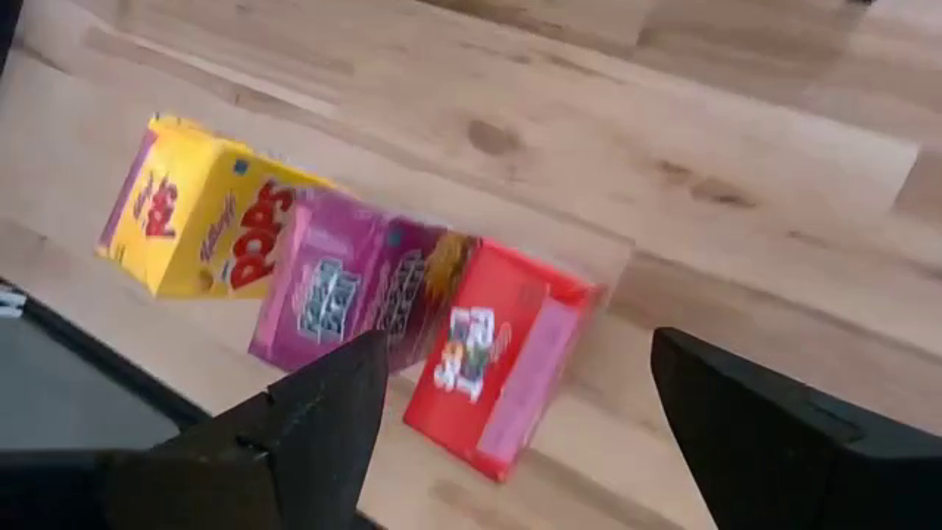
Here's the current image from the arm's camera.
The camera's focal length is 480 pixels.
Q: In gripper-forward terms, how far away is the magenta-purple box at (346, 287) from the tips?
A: 6.1 centimetres along the approach axis.
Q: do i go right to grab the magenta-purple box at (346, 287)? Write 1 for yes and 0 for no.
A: 0
